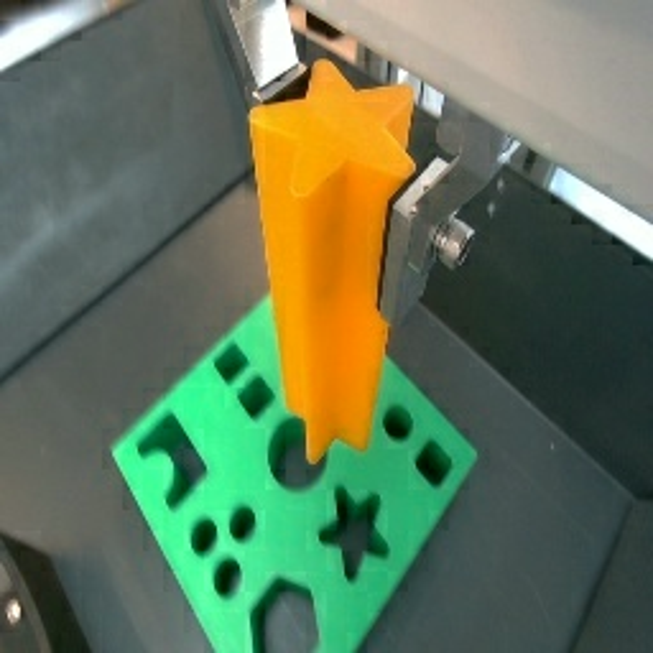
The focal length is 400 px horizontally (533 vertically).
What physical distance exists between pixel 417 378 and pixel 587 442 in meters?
0.169

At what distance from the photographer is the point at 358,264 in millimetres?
137

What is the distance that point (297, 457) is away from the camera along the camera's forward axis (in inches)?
15.49

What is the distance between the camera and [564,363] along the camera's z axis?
367 mm

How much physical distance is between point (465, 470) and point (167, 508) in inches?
9.98

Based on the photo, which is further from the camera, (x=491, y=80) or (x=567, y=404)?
(x=567, y=404)

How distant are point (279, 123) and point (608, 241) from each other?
286 millimetres

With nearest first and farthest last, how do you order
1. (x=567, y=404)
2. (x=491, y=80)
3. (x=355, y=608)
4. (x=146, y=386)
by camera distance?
1. (x=491, y=80)
2. (x=355, y=608)
3. (x=567, y=404)
4. (x=146, y=386)

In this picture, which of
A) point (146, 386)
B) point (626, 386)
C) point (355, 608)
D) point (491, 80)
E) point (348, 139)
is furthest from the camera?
point (146, 386)

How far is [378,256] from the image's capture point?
0.431ft

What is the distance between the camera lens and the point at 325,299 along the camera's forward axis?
0.145 m

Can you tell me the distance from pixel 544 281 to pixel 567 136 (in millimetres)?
318

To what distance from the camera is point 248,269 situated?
1.650ft

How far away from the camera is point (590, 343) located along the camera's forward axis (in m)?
0.340

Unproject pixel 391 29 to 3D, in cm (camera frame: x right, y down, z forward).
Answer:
(1.5, -4.5, 8.0)

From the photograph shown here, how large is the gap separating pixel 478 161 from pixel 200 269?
453mm

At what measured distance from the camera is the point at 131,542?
368mm

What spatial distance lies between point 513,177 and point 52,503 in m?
0.478

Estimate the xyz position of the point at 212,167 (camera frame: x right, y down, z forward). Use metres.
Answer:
(-0.148, -0.166, 0.552)

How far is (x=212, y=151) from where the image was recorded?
21.66 inches

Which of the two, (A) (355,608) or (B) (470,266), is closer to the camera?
(A) (355,608)

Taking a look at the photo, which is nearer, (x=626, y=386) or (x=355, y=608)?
(x=355, y=608)

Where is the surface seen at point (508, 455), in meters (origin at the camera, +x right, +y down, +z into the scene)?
(0.189, 0.097, 0.394)
